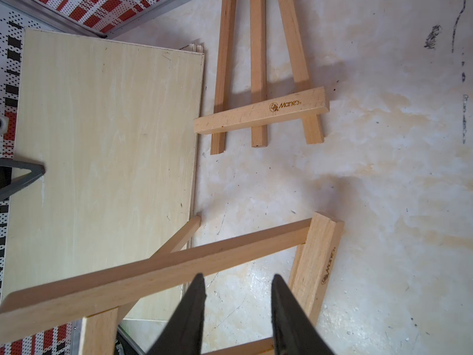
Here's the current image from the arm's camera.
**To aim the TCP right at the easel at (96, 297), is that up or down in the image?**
down

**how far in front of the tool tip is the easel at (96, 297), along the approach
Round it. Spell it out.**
one centimetre

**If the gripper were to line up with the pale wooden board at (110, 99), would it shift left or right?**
left

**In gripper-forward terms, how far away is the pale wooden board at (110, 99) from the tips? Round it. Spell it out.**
thirty centimetres

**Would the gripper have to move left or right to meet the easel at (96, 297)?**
left

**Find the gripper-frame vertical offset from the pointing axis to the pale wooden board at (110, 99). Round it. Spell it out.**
up by four centimetres

